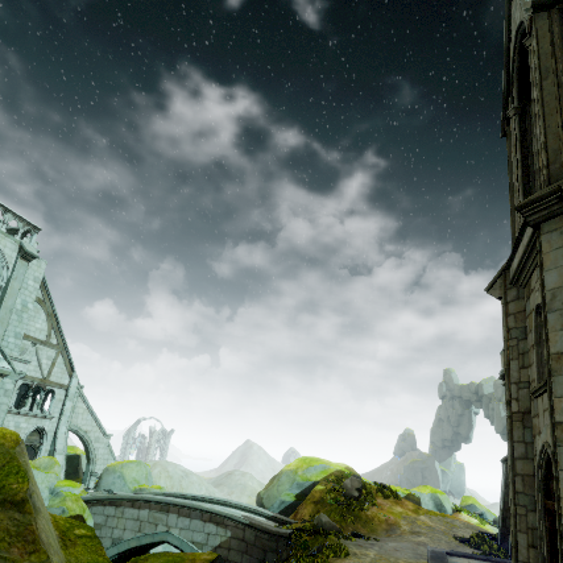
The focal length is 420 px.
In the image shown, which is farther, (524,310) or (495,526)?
(495,526)

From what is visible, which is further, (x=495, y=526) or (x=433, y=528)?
(x=495, y=526)

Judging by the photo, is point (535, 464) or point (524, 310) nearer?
point (535, 464)

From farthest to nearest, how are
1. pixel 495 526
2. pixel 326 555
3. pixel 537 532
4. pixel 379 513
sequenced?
pixel 495 526, pixel 379 513, pixel 326 555, pixel 537 532

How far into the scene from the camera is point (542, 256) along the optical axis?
8267mm

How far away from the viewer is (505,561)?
15.8m

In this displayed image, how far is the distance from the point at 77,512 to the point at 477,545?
1958 cm

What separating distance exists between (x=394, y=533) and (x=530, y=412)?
543 inches

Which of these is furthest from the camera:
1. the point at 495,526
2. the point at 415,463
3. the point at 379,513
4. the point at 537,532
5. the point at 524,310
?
the point at 415,463

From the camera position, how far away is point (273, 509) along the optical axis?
24.0m

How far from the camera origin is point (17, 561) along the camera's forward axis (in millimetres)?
6062

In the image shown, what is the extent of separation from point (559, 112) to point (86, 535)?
13930 mm

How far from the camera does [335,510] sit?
2059cm

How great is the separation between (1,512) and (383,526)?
18.9 metres

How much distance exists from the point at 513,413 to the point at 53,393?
27.9 metres

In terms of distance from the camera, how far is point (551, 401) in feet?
23.7

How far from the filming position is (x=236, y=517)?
18455mm

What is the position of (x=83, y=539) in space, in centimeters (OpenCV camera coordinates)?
(-429, 566, 881)

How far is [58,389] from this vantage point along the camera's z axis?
93.2 ft

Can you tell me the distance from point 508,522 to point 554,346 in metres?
17.9

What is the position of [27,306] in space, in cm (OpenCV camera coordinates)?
(-1529, 168, 2591)

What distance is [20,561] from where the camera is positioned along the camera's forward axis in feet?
20.0

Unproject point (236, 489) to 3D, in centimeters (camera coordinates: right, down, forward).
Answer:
(-712, 3381, 6520)
